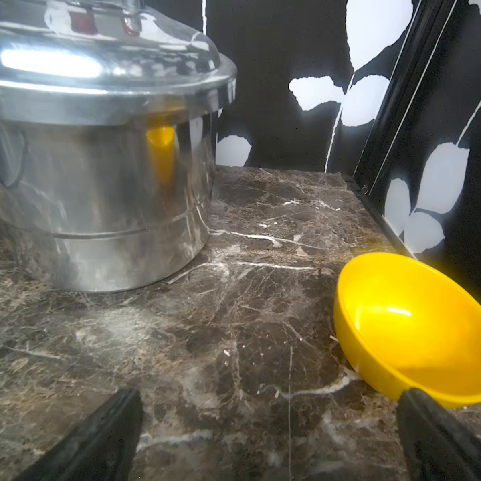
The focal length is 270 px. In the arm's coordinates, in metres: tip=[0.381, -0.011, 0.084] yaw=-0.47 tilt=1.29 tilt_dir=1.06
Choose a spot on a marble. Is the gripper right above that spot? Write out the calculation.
Marble: at (9, 354)
Going straight down, the gripper lands at: (242, 460)
Error right in the picture ≈ -0.160 m
Error up in the picture ≈ 0.049 m
Picture right, in the arm's axes = (cos(yaw), sin(yaw)) = (cos(-0.47), sin(-0.47)) = (0.892, -0.453)
Picture up, in the arm's axes = (-sin(yaw), cos(yaw)) = (0.453, 0.892)
Move = error right × picture right + error up × picture up = -0.160 × (0.892, -0.453) + 0.049 × (0.453, 0.892) = (-0.121, 0.116) m
Target = tip + move = (0.381, -0.011) + (-0.121, 0.116) = (0.260, 0.105) m
Length of the move = √((-0.121)² + 0.116²) = 0.168 m
Lined up (within 0.02 m)? 0.168 ≥ 0.02, so no
